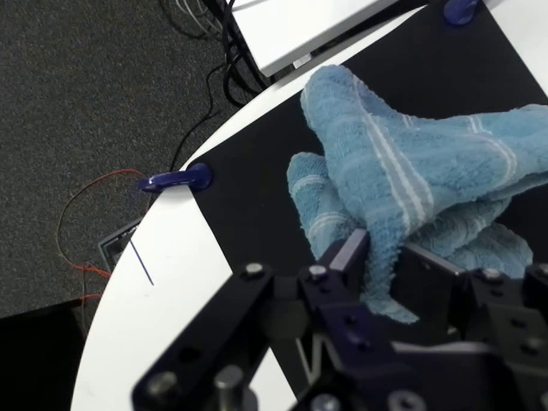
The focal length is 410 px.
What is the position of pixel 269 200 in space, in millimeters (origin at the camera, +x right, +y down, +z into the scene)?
(-5, -5, 463)

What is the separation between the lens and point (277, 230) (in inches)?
18.08

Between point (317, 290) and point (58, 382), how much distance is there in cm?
141.0

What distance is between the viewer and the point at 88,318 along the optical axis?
56.33 inches

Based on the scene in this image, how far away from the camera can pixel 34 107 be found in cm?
152.2

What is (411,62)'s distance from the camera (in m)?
0.419

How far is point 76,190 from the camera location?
4.800ft

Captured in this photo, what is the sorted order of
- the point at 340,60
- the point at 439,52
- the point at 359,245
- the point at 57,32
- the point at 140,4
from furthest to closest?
the point at 57,32 → the point at 140,4 → the point at 340,60 → the point at 439,52 → the point at 359,245

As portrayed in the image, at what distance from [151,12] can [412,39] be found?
119.6 centimetres

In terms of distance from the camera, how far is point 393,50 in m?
0.425

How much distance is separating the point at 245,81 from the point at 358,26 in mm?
848

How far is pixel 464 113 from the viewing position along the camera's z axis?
402 mm

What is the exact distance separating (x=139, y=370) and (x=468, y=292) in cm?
49.0

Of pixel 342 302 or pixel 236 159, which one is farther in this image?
pixel 236 159

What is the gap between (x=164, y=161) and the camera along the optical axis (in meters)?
1.359

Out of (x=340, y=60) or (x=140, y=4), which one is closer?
(x=340, y=60)

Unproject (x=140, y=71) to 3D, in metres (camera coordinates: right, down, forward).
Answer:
(-0.443, -0.446, 1.386)

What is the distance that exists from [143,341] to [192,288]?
0.318 feet

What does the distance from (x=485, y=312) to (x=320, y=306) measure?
41 mm

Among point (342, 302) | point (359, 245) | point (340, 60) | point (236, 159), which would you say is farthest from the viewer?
point (236, 159)

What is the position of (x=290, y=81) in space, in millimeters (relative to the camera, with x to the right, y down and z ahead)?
(19, -139, 461)

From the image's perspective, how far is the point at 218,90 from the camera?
4.274ft

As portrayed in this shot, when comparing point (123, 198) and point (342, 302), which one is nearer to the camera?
point (342, 302)
